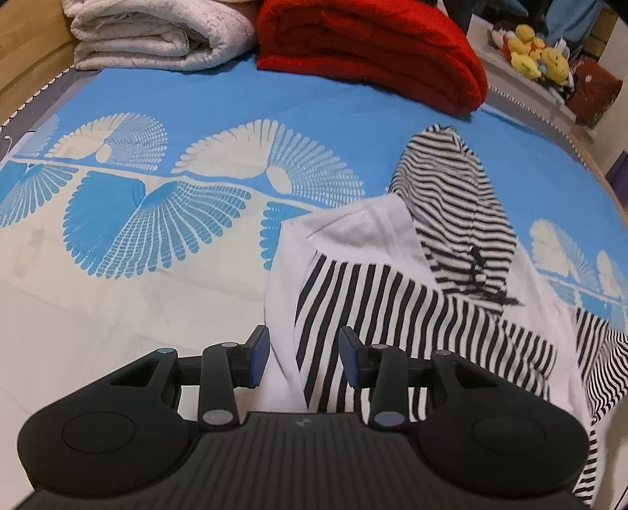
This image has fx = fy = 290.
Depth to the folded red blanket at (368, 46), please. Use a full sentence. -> From the lens, the folded red blanket at (368, 46) is about 49.7 cm away.
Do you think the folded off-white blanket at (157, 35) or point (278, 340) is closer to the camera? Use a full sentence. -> When the folded off-white blanket at (157, 35) and point (278, 340) are compared by distance to the camera, the closer is point (278, 340).
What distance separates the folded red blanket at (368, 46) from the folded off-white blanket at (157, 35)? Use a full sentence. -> From the folded red blanket at (368, 46) to the folded off-white blanket at (157, 35) it is 50.2 cm.
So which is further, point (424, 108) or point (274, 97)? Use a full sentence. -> Looking at point (424, 108) and point (274, 97), the one further back is point (424, 108).
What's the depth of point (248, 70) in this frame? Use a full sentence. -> Along the camera's viewing axis, point (248, 70) is 56.5 cm out.
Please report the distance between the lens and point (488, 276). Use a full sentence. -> The scene depth at point (488, 276) is 35.3 cm.
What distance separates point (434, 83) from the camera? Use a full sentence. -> By my estimate, point (434, 83) is 55.0 cm from the camera.
